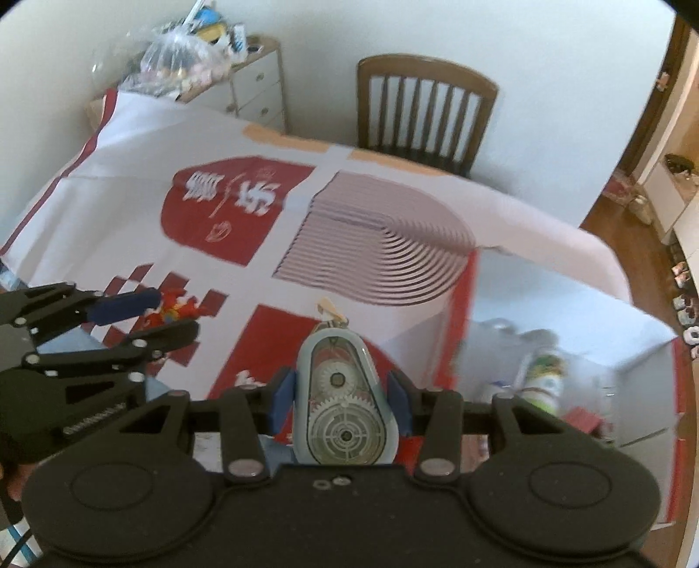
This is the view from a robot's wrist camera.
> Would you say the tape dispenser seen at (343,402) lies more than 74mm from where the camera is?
yes
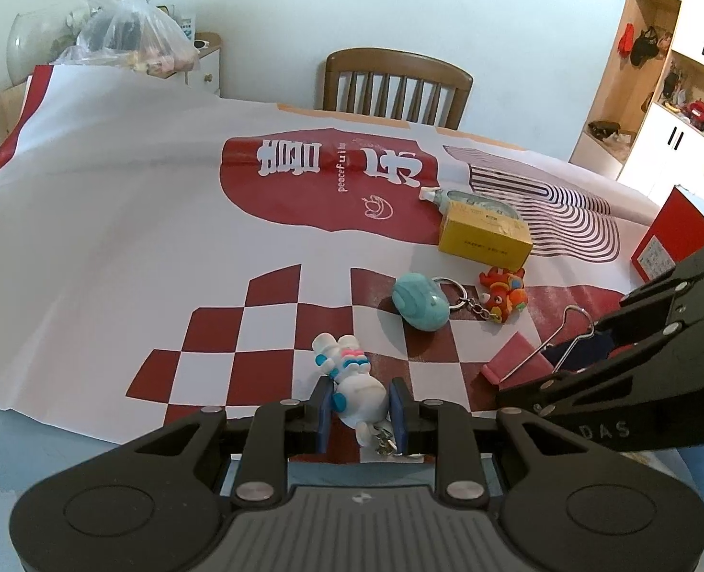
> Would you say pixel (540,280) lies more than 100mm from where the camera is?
yes
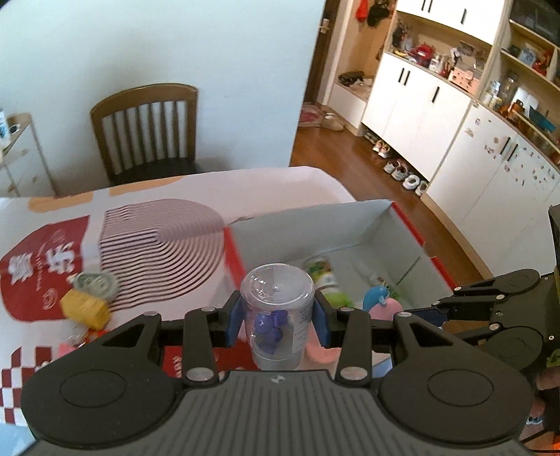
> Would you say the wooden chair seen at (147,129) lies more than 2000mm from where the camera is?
no
